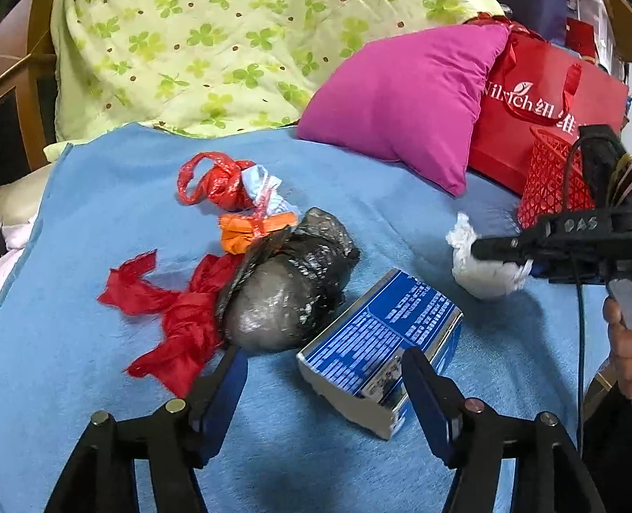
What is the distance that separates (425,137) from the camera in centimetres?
35.8

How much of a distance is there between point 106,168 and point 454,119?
1.967 ft

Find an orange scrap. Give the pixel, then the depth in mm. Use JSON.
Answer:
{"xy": [247, 232], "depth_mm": 220}

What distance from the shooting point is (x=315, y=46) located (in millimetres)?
691

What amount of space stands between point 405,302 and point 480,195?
1.156 ft

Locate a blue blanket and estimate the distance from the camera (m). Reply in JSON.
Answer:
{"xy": [98, 223], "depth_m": 0.299}

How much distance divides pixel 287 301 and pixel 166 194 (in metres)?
0.304

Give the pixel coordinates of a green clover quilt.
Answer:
[215, 47]

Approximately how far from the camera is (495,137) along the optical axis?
398 mm

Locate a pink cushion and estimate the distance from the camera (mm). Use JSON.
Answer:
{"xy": [409, 101], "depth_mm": 358}

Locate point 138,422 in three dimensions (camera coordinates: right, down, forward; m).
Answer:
(-0.056, 0.050, 0.061)

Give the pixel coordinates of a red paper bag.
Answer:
(548,101)

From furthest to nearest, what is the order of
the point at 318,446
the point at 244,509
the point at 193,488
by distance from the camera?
the point at 318,446 → the point at 244,509 → the point at 193,488

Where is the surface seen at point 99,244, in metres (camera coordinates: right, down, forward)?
(-0.266, -0.022, 0.263)

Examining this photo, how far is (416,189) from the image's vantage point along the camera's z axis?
1.185ft

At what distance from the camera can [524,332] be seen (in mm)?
177

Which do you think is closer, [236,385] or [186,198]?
[236,385]

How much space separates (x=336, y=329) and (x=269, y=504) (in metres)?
0.103

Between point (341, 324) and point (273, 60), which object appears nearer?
point (341, 324)

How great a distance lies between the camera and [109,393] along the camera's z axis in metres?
0.133

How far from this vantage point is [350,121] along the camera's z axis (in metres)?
0.432

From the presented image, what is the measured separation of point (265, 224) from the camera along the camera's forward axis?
0.229 m

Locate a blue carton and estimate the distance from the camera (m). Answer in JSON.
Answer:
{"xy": [382, 340], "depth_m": 0.128}
